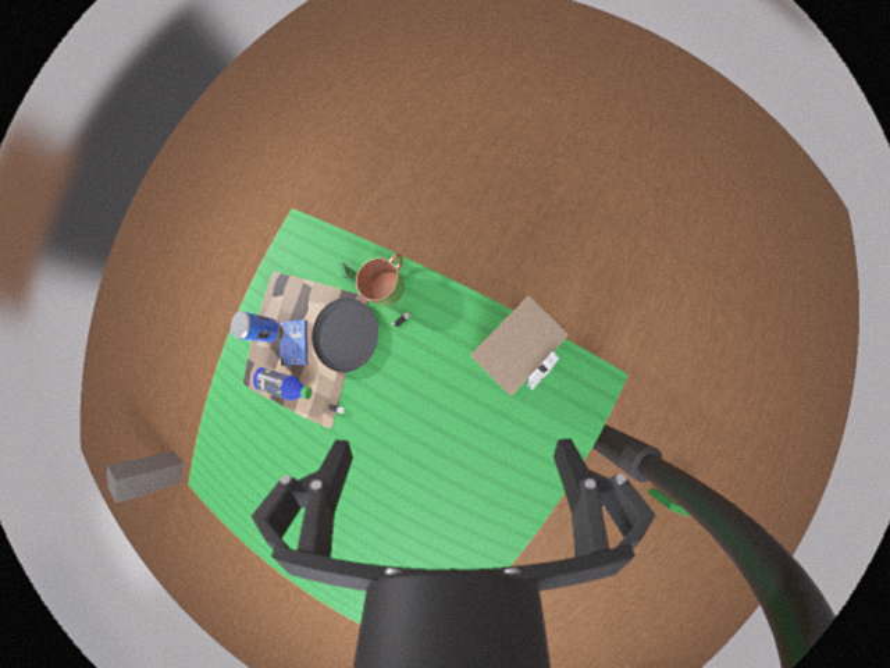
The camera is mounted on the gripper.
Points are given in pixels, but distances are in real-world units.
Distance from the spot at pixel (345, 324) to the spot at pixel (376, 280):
12.5 centimetres
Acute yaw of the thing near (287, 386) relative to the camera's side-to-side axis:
10 deg
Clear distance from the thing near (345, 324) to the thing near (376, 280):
1.8 centimetres
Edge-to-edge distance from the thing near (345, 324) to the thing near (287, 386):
6.2 centimetres
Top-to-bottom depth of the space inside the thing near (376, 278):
7.8 centimetres
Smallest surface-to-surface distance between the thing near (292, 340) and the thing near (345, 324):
2.3 centimetres
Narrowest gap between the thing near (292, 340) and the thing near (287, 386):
1.7 centimetres
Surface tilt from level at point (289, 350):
0 deg
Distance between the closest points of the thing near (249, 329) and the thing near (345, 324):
11.5 centimetres
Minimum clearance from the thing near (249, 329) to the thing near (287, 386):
6.4 centimetres
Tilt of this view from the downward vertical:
9 deg
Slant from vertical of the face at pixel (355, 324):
90 deg
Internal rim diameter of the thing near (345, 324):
16.9 centimetres
